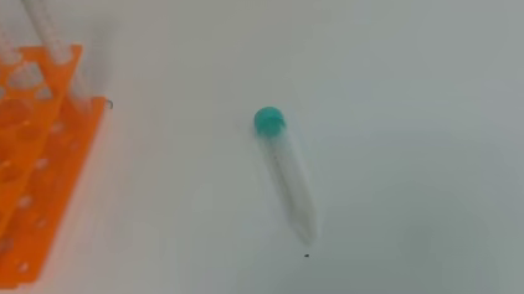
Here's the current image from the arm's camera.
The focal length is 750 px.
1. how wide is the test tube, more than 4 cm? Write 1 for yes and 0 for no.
0
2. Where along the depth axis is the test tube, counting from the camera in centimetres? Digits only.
51.0
